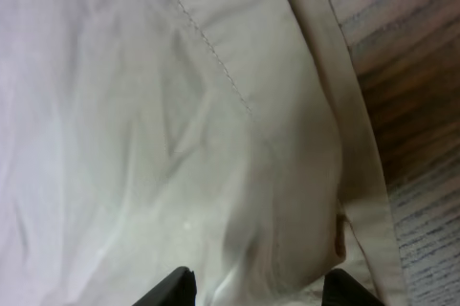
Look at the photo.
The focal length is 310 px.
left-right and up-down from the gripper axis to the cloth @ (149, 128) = Left 47 mm, up 32 mm
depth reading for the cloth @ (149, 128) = 135 mm
